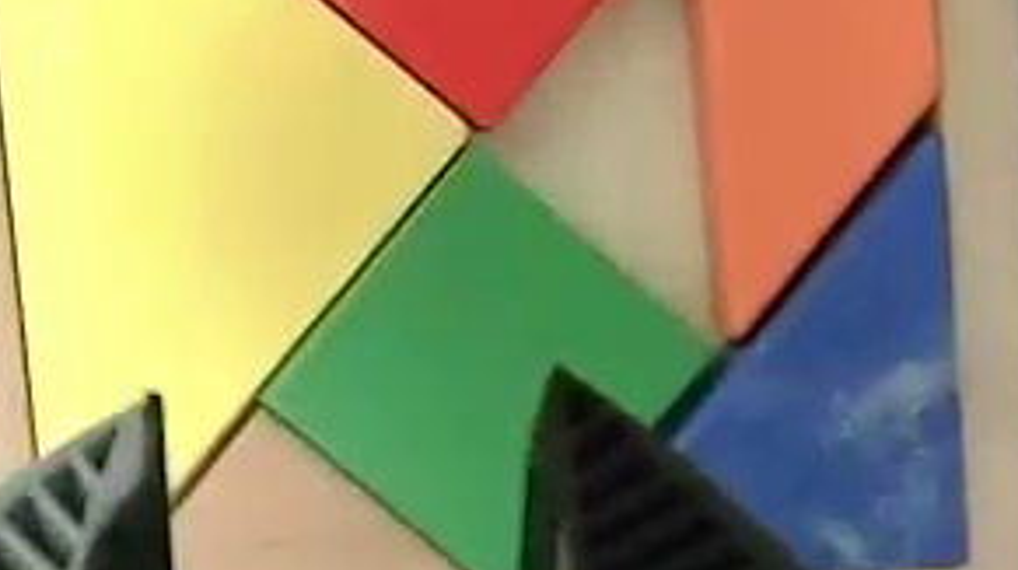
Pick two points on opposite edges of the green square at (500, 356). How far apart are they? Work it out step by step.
True span ≈ 3.6 cm
Edges: (378, 497), (594, 249)
Apparent span = sqrt((594 - 378)^2 + (497 - 249)^2) = 329 px
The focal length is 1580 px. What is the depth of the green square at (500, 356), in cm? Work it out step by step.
Distance from the camera = focal length * true span / apparent span = 1580 * 3.6 / 329 = 17.3 cm
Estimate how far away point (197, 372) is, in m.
0.17
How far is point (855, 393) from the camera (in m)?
0.17
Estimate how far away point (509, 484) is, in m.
0.17
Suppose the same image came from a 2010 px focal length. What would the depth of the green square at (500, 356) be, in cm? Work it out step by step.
Distance from the camera = focal length * true span / apparent span = 2010 * 3.6 / 329 = 22.0 cm
